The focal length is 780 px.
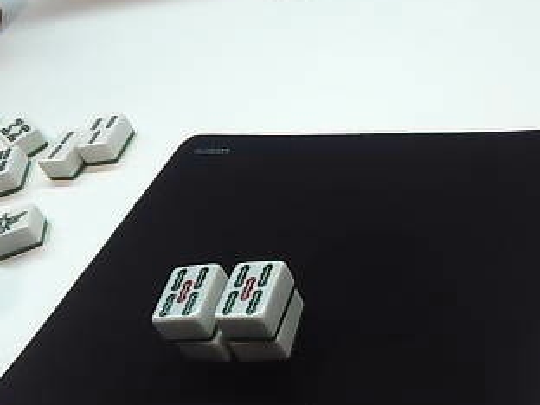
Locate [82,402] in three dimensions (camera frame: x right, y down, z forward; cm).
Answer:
(-12.0, 12.8, 50.5)

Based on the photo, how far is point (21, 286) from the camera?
63.2cm

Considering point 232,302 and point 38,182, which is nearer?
point 232,302

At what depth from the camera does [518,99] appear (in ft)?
1.847

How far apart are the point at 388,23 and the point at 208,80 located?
17.9 centimetres

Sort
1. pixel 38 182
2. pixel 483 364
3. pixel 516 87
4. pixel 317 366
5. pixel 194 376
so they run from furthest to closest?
pixel 38 182 → pixel 516 87 → pixel 194 376 → pixel 317 366 → pixel 483 364

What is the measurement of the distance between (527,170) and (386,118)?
0.457 ft

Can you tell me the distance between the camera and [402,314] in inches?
17.76

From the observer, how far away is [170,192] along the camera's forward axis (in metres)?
0.648

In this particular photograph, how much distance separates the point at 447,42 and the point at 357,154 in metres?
0.147

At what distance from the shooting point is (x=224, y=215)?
23.47 inches

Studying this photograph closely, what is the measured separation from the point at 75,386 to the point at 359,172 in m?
0.244

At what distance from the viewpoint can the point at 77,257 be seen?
24.98 inches

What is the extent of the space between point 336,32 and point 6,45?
50.9 centimetres

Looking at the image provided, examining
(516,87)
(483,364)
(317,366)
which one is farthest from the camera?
(516,87)

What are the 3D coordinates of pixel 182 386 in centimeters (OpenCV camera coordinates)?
(-5.4, 11.3, 47.8)

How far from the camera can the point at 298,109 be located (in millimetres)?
671

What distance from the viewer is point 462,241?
1.562 feet

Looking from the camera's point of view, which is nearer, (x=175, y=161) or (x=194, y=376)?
(x=194, y=376)

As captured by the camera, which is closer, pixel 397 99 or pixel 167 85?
pixel 397 99

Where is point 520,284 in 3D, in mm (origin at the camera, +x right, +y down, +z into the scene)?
(141, 46, 433)

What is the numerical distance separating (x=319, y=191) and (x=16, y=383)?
24.9cm

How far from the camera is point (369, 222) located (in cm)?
52.4
